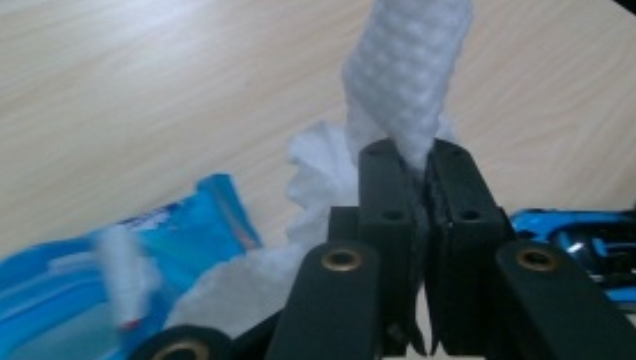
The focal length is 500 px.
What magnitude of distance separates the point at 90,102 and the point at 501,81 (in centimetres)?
31.7

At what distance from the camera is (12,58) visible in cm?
36.8

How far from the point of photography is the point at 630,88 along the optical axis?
41.9cm

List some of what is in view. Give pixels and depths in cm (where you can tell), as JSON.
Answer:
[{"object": "blue wipes pack", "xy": [3, 340], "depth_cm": 21.0}, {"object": "white wipe", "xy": [409, 40]}, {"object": "car", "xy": [611, 246], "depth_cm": 29.0}]

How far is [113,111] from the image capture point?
0.352m

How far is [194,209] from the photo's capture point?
0.243 meters

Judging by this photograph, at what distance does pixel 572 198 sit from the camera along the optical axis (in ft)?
1.146

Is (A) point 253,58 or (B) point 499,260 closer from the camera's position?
(B) point 499,260

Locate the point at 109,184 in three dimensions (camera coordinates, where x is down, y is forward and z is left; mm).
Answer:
(2, 323, 129)

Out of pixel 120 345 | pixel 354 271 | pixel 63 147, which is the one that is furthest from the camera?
pixel 63 147

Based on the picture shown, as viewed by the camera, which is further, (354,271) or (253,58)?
(253,58)

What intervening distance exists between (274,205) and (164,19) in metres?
0.191

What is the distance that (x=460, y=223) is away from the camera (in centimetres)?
7.4

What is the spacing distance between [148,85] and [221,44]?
2.64 inches

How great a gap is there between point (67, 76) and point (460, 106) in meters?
0.291

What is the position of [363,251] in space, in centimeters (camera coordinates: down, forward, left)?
(1.0, 7.1, -0.7)

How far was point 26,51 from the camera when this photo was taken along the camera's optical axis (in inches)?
14.69

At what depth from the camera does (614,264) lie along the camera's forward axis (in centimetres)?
28.6
